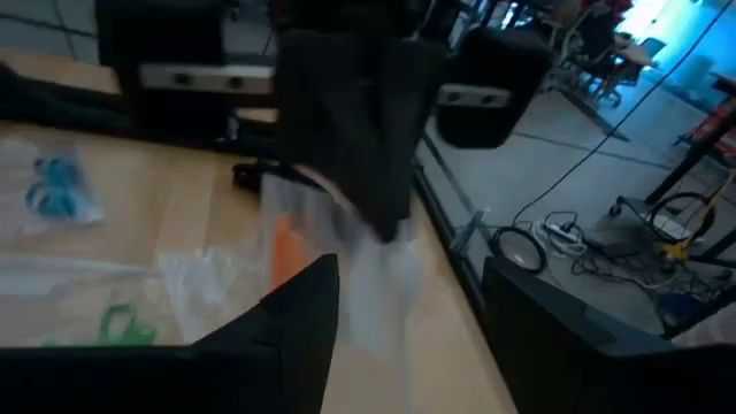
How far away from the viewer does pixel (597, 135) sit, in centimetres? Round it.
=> 380 cm.
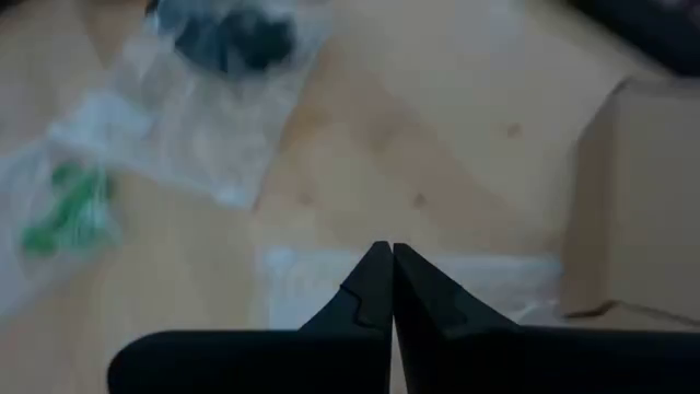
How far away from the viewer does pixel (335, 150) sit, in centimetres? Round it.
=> 24 cm.
